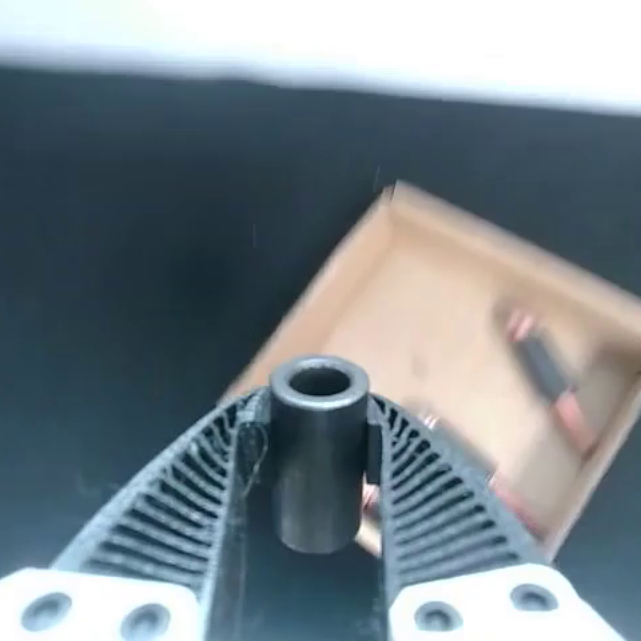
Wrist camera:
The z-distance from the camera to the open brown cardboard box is 0.361 metres.
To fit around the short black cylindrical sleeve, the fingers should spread 0.018 metres.
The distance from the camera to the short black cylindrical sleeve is 0.121 metres.
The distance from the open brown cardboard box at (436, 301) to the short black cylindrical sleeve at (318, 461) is 0.250 metres.
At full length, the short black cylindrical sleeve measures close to 0.043 metres.
